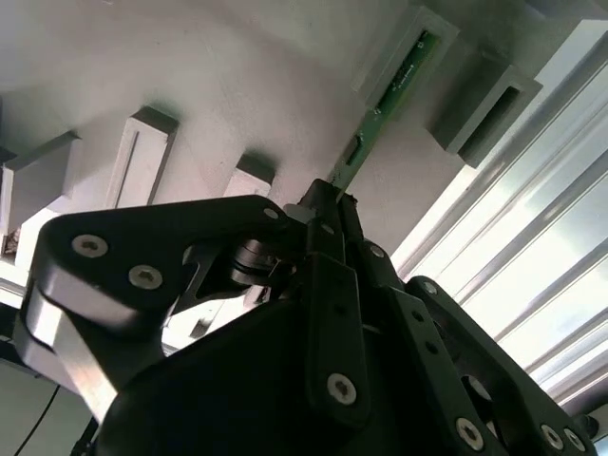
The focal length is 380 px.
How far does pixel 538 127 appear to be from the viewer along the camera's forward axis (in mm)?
164

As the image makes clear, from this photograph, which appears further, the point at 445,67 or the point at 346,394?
the point at 445,67

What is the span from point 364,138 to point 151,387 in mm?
117

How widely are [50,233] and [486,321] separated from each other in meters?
0.228

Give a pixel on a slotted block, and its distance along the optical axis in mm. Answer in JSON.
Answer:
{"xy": [418, 24], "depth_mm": 120}

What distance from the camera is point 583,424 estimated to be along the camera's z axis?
0.246 metres

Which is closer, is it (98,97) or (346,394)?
(346,394)

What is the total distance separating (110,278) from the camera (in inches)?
2.65

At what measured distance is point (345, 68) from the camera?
0.484 feet

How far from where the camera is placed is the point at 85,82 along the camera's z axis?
0.509 feet

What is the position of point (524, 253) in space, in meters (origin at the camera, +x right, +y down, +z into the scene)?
(0.117, 0.014, 0.197)

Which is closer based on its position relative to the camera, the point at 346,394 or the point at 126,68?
the point at 346,394

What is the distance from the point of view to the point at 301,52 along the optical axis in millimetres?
145

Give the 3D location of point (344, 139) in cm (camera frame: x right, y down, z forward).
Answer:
(1.8, -3.7, 16.2)

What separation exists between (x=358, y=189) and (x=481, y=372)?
97 millimetres

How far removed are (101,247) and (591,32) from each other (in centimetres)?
18.5

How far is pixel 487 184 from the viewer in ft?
0.587

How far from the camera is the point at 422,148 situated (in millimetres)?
163
